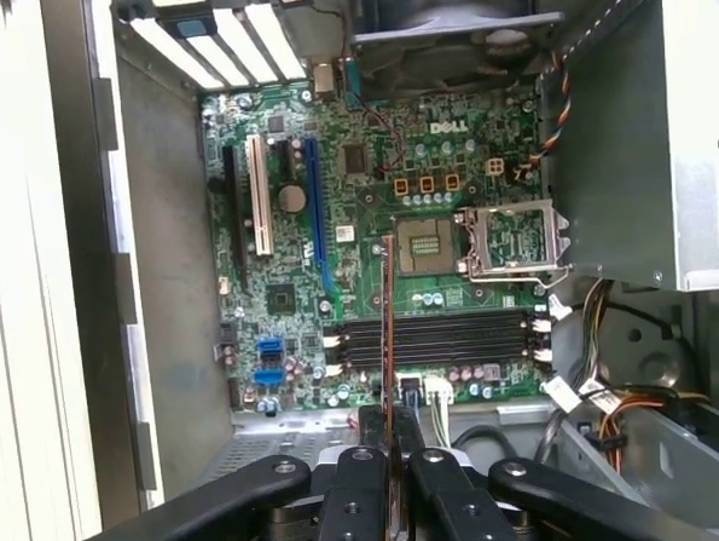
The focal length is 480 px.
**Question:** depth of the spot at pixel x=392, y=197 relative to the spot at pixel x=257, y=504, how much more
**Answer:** 0.252 m

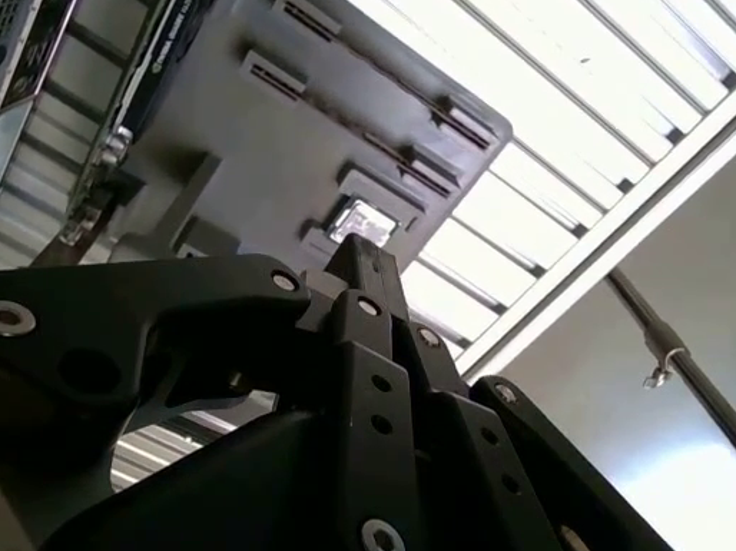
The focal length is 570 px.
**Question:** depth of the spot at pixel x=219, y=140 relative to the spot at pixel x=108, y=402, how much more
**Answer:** 0.281 m

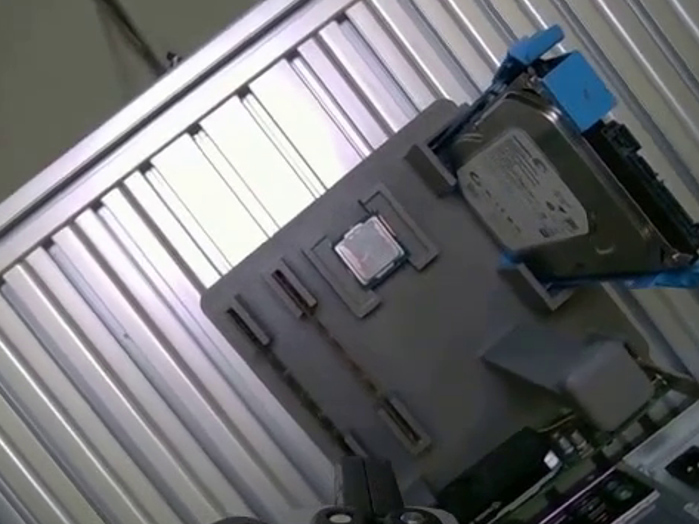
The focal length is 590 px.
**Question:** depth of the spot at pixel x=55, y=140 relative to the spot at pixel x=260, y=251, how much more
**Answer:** 0.719 m

